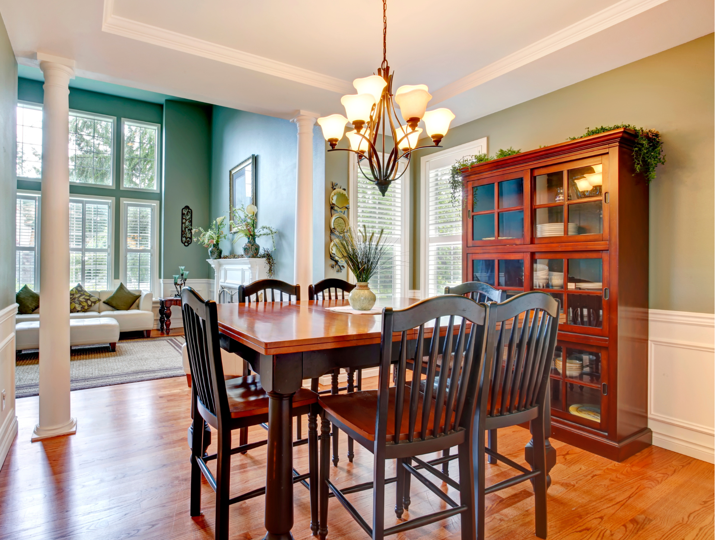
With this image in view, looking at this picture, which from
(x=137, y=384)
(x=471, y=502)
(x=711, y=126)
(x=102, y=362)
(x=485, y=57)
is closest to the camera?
(x=471, y=502)

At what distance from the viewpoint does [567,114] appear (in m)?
3.14

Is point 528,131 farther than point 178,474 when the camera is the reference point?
Yes

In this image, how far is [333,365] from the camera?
1.50 meters

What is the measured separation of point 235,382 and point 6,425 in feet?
5.46

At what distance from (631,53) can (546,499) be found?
271 centimetres

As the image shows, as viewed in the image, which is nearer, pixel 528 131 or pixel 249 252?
pixel 528 131

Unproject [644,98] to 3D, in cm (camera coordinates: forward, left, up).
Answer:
(269, -187, 112)

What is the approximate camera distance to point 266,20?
254 cm

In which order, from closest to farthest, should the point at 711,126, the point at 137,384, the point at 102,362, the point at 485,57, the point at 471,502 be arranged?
the point at 471,502, the point at 711,126, the point at 485,57, the point at 137,384, the point at 102,362

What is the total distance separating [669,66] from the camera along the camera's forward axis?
2.57m

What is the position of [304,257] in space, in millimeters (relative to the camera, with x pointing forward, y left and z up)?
(3695, 479, 115)

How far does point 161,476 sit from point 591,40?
11.6ft

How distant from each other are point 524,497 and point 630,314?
4.26ft

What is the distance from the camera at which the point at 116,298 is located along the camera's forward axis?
255 inches

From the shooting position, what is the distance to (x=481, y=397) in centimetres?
151

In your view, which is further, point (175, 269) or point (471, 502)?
point (175, 269)

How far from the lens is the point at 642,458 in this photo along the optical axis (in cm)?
243

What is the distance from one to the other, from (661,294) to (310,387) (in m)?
2.46

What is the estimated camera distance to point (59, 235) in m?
2.66

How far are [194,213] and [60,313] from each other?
511 cm

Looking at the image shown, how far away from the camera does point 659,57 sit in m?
2.62

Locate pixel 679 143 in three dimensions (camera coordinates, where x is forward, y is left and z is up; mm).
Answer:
(2527, -1973, 775)
